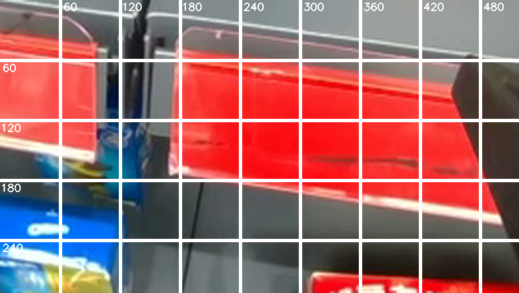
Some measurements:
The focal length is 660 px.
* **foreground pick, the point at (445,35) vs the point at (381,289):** point at (445,35)
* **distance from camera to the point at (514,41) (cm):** 19
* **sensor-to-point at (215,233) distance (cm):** 60
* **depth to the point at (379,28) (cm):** 19
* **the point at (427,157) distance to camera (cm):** 20
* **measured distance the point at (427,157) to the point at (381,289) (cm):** 29
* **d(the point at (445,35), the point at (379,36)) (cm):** 2
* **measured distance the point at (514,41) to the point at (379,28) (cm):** 4
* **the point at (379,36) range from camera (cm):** 19
